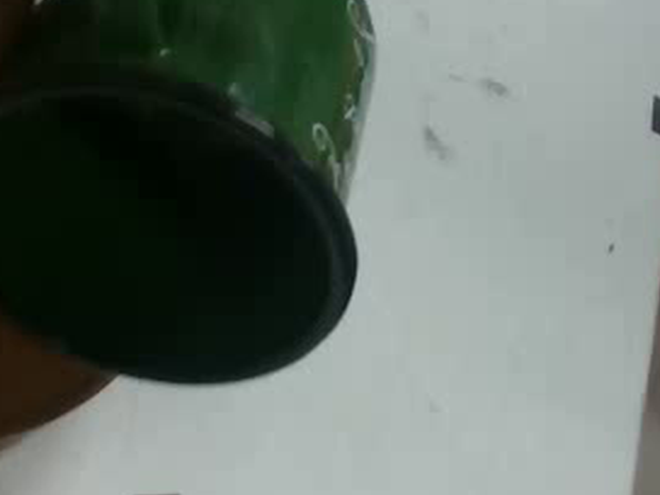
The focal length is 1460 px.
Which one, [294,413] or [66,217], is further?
[294,413]

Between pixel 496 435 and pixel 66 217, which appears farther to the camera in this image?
pixel 496 435

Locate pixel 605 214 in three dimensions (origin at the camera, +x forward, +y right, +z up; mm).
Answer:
(506, 93, 11)

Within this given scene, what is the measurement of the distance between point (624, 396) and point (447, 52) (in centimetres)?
13.3

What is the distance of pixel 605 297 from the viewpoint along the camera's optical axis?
0.486 metres

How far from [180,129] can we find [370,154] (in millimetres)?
153

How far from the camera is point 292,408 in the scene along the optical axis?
412mm

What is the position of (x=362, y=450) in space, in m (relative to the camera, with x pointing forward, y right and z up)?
(0.416, 0.009, -0.058)

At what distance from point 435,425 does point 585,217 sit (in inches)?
4.29

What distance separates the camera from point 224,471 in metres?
0.393

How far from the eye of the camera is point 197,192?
329mm

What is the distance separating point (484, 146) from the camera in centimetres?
49.6

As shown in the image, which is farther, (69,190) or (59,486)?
(59,486)

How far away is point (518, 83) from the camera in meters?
0.519

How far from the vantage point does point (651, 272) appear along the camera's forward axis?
1.644 ft

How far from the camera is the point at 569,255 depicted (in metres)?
0.489

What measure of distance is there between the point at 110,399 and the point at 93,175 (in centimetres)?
8.2
